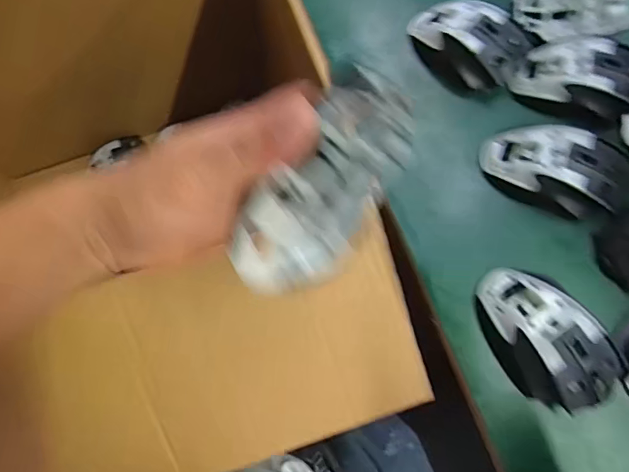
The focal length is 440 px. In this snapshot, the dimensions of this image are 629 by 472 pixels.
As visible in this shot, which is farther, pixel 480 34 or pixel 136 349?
pixel 480 34

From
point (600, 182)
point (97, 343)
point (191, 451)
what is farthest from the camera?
point (600, 182)

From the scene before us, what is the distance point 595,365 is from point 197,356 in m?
0.300

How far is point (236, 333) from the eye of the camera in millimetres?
338

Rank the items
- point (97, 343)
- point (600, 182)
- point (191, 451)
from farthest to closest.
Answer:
point (600, 182), point (191, 451), point (97, 343)

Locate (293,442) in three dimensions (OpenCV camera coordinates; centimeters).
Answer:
(-1.9, 16.7, 36.5)

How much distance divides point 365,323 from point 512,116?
24.0 cm

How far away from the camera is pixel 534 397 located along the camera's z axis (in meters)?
0.368

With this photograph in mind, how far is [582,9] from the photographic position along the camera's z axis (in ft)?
1.418

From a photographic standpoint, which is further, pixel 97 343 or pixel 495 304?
pixel 495 304

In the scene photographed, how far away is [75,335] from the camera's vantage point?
0.315 meters

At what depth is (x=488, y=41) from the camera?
0.412 meters

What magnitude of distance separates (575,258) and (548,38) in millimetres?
206

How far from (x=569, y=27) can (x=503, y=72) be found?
0.289 ft

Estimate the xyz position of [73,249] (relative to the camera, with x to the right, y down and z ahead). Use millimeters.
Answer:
(-125, 7, 219)

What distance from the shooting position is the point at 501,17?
41.4 cm

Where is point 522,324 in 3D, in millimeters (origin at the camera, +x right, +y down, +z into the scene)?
(160, 68, 358)

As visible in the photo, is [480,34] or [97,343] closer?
[97,343]

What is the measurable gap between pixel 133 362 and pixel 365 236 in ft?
0.661

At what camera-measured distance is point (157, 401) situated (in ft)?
1.109

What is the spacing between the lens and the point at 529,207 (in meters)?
0.408

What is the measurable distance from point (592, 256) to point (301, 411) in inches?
11.18

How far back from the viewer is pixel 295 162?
24.1 cm
